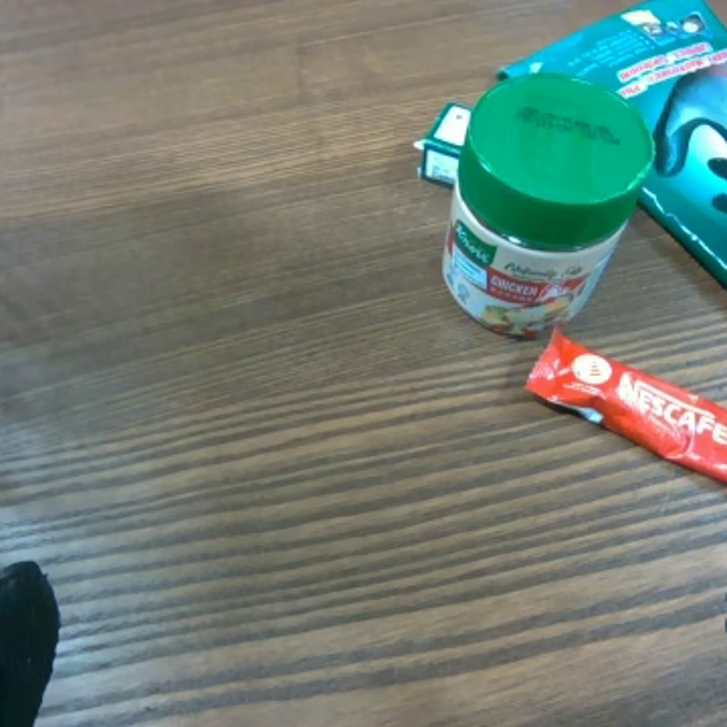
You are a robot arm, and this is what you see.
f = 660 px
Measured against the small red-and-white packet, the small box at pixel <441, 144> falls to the left in the image.
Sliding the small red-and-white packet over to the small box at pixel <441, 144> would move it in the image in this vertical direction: up.
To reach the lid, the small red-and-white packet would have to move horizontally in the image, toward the left.
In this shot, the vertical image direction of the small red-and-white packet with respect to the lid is down.
